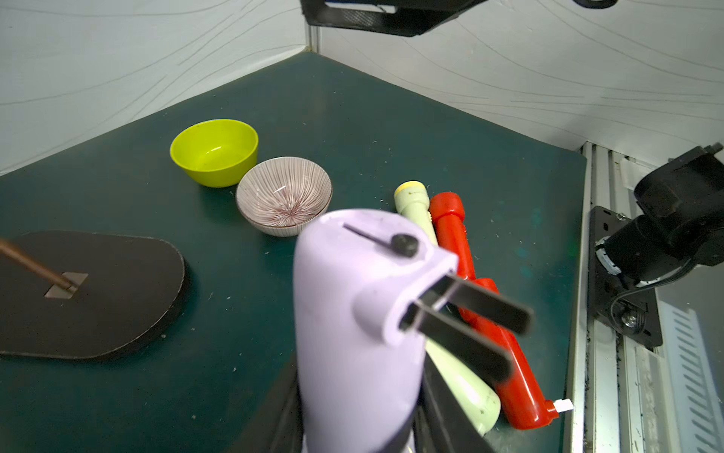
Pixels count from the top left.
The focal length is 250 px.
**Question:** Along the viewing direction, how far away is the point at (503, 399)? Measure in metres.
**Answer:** 0.224 metres

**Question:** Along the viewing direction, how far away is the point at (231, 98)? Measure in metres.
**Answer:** 0.522 metres

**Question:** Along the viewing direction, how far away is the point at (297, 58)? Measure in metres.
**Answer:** 0.670 metres

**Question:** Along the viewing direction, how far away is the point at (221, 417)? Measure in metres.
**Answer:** 0.214 metres

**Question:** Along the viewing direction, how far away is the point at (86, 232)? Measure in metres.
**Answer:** 0.293 metres

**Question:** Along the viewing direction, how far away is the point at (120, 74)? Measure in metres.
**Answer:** 0.419 metres

